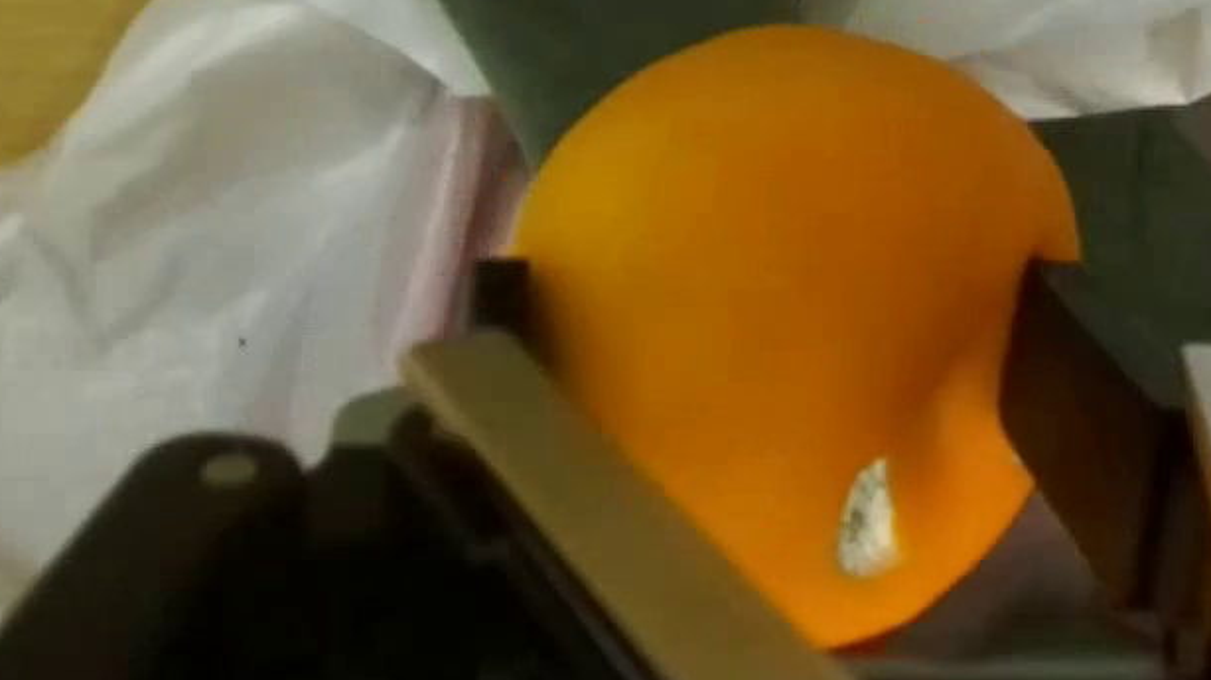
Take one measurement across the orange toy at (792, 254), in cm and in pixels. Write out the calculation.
Physical size ≈ 6.3 cm
Endpoints: (624, 84), (1027, 493)
Size in pixels = √((1027 − 624)² + (493 − 84)²) = 574 px
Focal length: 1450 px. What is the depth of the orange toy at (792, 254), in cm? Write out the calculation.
Depth = focal length × physical size / size in pixels = 1450 × 6.3 / 574 = 15.9 cm
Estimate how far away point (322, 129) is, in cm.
28.1
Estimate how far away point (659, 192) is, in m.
0.15
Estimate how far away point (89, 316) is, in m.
0.29
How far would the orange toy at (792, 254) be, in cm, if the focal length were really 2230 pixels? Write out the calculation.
Depth = focal length × physical size / size in pixels = 2230 × 6.3 / 574 = 24.5 cm
